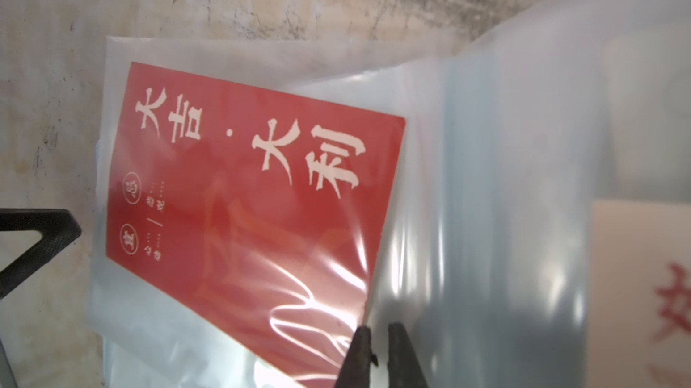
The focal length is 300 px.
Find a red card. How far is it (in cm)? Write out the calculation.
Position in the image: (250, 175)
Endpoints: (219, 327), (268, 91)
Apparent size = sqrt((268 - 219)^2 + (327 - 91)^2) = 241 px
Physical size: about 9.3 cm
Distance = focal length * physical size / apparent size = 300 * 9.3 / 241 = 11.6 cm
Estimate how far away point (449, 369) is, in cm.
8.9
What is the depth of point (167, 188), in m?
0.133
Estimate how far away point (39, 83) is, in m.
0.249
